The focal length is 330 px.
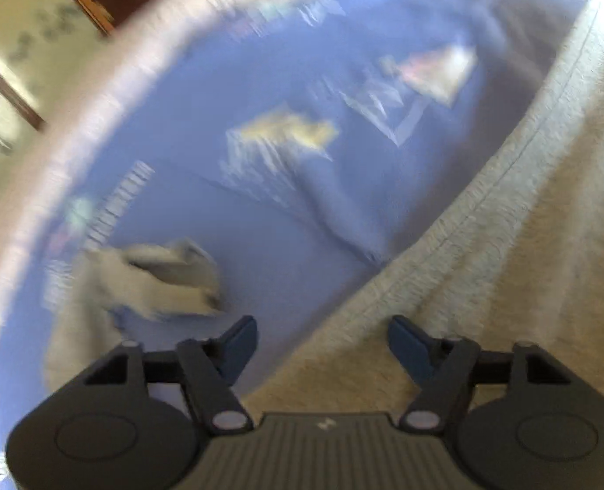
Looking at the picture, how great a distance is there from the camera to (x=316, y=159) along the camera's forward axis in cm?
23.7

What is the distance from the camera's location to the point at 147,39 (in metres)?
0.56

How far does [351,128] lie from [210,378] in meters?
0.21

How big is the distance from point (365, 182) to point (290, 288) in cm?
8.1

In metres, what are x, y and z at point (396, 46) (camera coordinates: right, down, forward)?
(0.088, -0.195, 0.268)

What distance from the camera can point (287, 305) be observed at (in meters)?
0.19

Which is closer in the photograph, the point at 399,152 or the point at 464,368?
the point at 464,368

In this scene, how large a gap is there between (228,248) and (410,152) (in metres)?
0.14

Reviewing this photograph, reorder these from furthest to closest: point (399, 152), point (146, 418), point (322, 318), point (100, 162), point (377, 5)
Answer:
point (100, 162)
point (377, 5)
point (399, 152)
point (322, 318)
point (146, 418)

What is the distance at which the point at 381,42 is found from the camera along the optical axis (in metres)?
0.28

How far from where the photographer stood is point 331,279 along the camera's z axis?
7.21 inches

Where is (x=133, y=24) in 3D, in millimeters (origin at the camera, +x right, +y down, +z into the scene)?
(-539, -680, 745)

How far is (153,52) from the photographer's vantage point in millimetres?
571

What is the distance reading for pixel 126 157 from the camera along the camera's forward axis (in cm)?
46.2

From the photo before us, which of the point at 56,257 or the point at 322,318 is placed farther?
the point at 56,257

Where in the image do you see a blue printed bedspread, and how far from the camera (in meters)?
[274, 226], 0.225 meters

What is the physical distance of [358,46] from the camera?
0.30 m

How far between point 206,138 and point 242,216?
153mm
